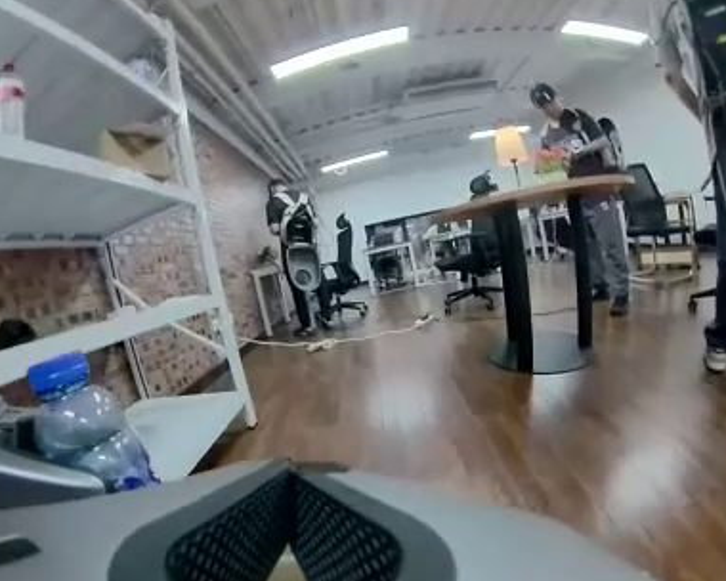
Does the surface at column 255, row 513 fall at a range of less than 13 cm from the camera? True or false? true
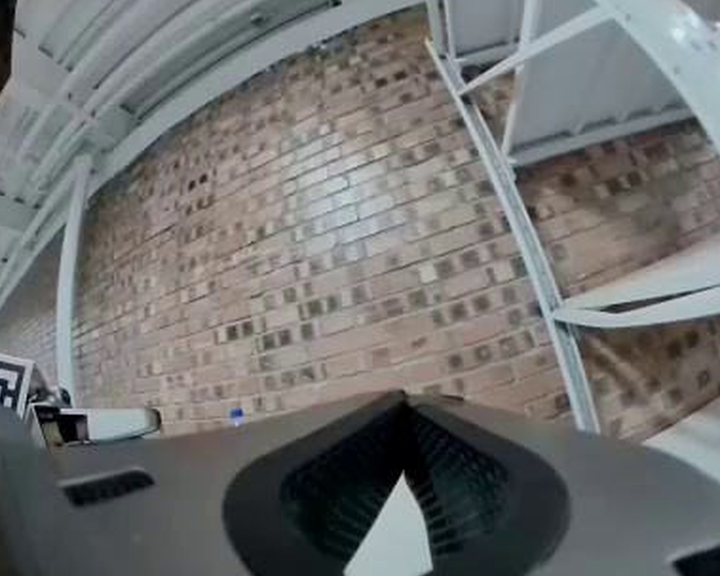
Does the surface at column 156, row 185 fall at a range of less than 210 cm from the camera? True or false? true
